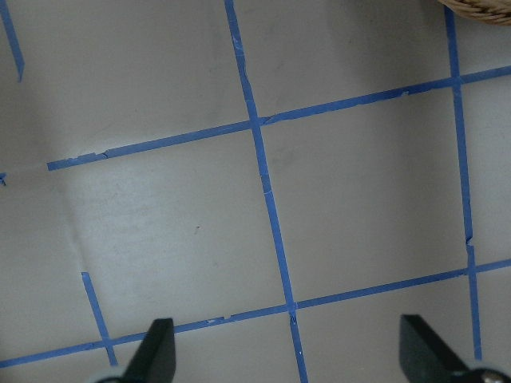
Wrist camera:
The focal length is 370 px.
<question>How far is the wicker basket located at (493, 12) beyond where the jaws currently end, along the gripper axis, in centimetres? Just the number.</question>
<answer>20.3</answer>
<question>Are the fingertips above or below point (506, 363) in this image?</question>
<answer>above</answer>
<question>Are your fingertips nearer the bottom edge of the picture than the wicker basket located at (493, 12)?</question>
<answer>yes</answer>
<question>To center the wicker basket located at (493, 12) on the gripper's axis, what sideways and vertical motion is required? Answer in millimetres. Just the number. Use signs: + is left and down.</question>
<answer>(-205, -202)</answer>
